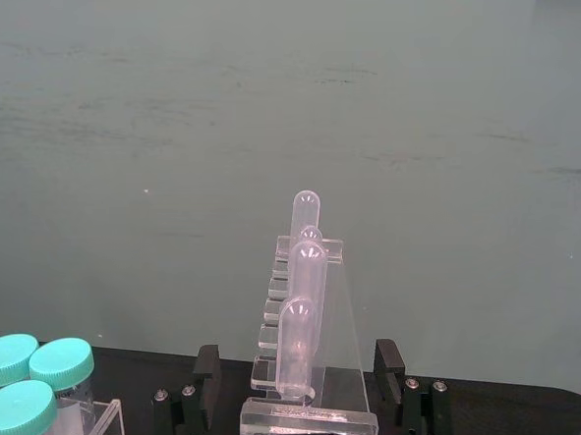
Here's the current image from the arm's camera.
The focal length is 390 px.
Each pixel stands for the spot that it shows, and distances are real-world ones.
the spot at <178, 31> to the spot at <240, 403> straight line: 564 millimeters
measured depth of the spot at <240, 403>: 358 millimeters
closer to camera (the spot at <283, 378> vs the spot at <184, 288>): the spot at <283, 378>
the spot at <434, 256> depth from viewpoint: 766 millimeters
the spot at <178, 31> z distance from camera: 626 millimeters
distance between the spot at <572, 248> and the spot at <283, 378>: 819 millimeters
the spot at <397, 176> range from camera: 703 millimeters
